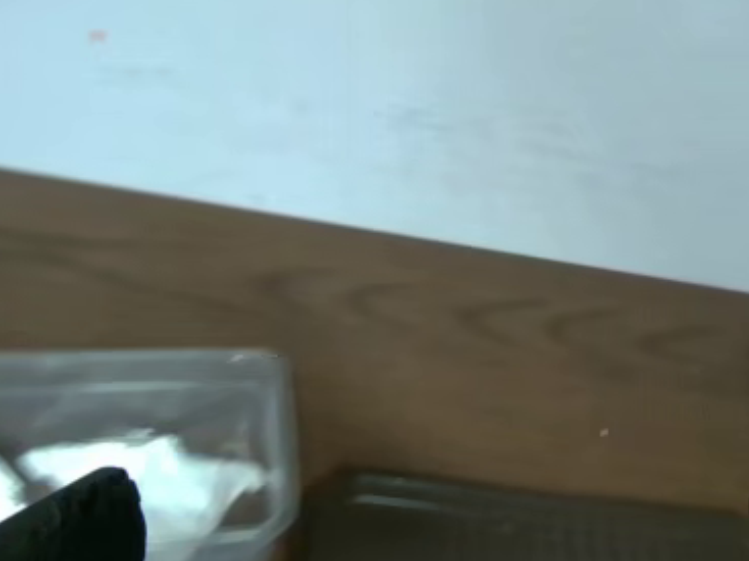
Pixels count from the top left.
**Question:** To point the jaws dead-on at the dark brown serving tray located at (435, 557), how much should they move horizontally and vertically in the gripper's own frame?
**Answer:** Shift 0.6 cm to the left and 33.3 cm down.

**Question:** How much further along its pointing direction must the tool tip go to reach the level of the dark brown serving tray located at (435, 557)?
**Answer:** Around 27.0 cm to go.

